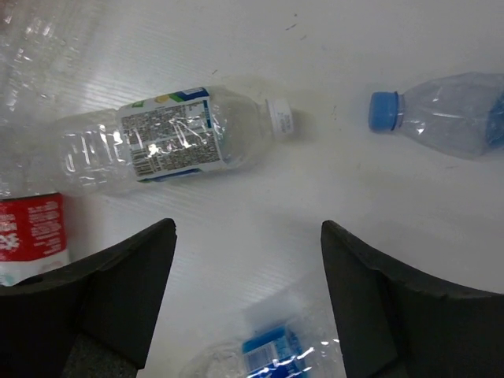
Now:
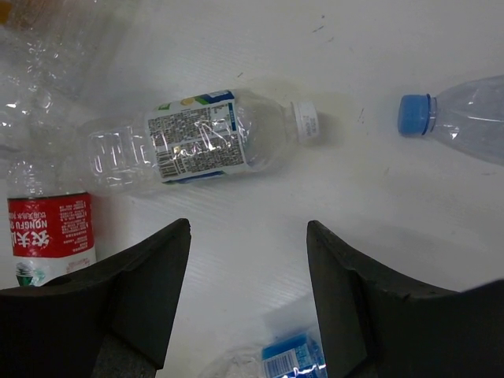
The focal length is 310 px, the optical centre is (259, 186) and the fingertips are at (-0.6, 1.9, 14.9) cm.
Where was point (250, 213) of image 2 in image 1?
[227, 210]
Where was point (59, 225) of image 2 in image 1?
[29, 227]
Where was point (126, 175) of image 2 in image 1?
[100, 174]
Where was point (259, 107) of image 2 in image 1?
[234, 104]
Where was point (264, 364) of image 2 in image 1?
[245, 358]
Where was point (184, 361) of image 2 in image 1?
[164, 359]
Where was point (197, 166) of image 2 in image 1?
[173, 163]
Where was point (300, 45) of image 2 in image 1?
[273, 43]
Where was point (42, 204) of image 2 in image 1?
[10, 206]
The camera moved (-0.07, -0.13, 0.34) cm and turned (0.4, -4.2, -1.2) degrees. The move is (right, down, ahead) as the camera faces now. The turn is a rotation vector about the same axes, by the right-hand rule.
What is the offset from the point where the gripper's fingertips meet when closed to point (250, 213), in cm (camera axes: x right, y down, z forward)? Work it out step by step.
Match in image 1: (227, 210)
Lens distortion: small
With the camera's turn undone = (227, 210) rotated by (-0.4, 4.2, 1.2) degrees = (249, 212)
Parallax in x = 249 - 250 = -1 px, too small to triangulate
Estimated depth ≈ 29.4 cm
Right of the camera = (x - centre x) × depth / focal length = (250 - 259) × 29.4 / 310 = -0.9 cm
Down from the camera = (y - centre y) × depth / focal length = (213 - 186) × 29.4 / 310 = 2.6 cm
From the fingertips = (right, down, depth) - fingertips = (-0.9, 2.6, 29.4) - (-0.6, 1.9, 14.9) = (-0.3, 0.7, 14.5) cm
Is that point where the fingertips would close? no
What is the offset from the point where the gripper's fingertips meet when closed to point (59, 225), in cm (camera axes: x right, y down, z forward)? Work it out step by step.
Match in image 1: (29, 227)
Lens distortion: small
With the camera's turn undone = (29, 227) rotated by (-0.4, 4.2, 1.2) degrees = (62, 223)
Parallax in x = 62 - 59 = 3 px, too small to triangulate
Estimated depth ≈ 26.0 cm
Right of the camera ≈ -17.0 cm
Down from the camera ≈ 3.3 cm
From the fingertips = (right, down, depth) - fingertips = (-17.0, 3.3, 26.0) - (-0.6, 1.9, 14.9) = (-16.4, 1.4, 11.1) cm
Is that point where the fingertips would close? no
